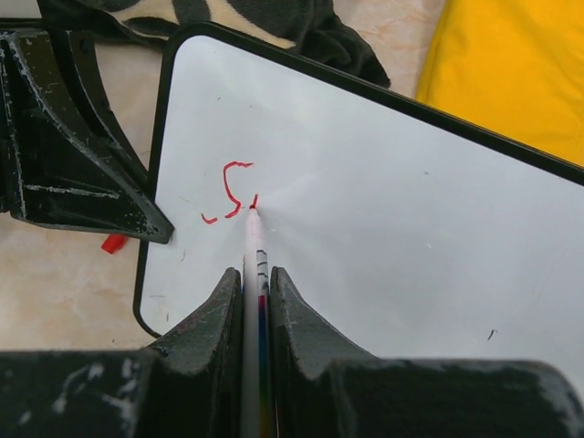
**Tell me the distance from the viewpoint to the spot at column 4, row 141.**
0.187m

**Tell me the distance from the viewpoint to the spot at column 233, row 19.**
0.330m

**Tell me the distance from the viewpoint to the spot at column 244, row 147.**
0.188m

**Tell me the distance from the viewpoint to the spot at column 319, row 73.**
0.164m

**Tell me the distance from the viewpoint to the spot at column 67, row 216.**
0.215m

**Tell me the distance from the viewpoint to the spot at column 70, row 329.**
0.296m

